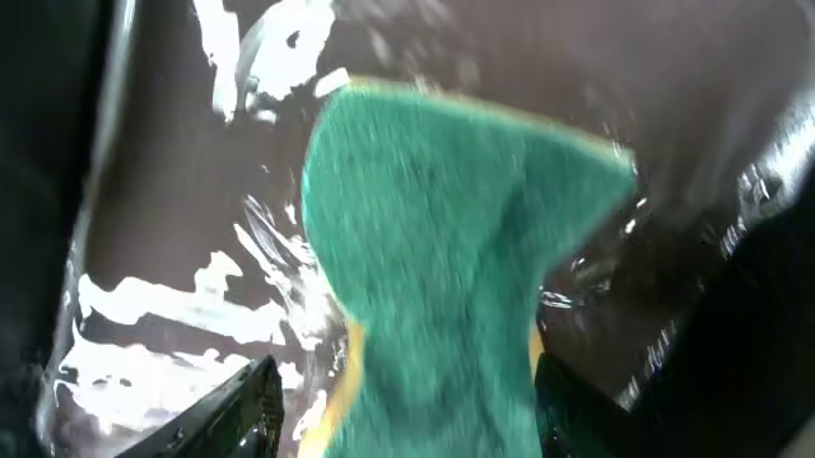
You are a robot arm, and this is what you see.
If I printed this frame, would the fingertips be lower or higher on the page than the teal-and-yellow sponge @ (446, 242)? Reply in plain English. The fingertips are lower in the frame.
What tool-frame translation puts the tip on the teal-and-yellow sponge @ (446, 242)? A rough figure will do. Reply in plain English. Should be 1 centimetre right, 3 centimetres up and 1 centimetre forward.
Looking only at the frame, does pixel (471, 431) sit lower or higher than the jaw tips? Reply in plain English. Pixel (471, 431) is lower in the frame.
